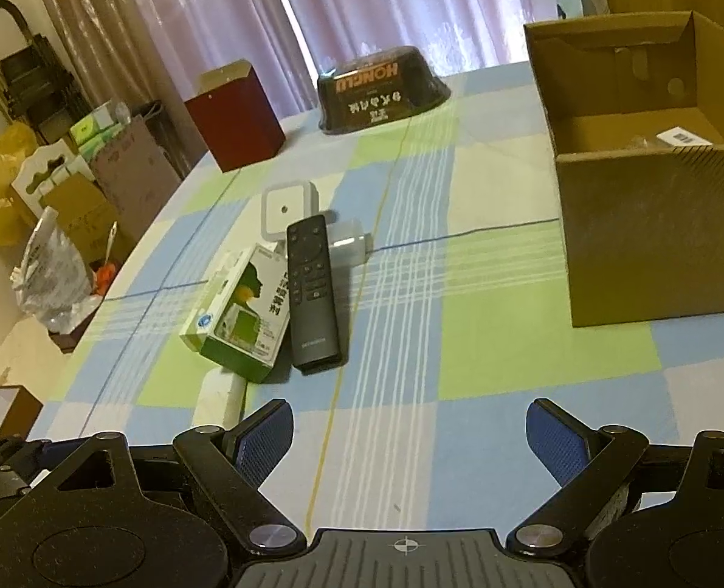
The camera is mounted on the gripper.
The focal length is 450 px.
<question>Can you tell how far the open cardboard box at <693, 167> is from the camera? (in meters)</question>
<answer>0.179 meters</answer>
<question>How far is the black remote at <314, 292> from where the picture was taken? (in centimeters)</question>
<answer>36.9 centimeters</answer>
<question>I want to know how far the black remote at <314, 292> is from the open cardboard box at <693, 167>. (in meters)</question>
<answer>0.286 meters</answer>
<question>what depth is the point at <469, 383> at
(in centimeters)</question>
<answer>28.5 centimeters</answer>
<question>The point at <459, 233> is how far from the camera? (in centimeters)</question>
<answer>40.2 centimeters</answer>
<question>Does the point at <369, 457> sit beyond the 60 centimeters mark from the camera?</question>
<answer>nope</answer>
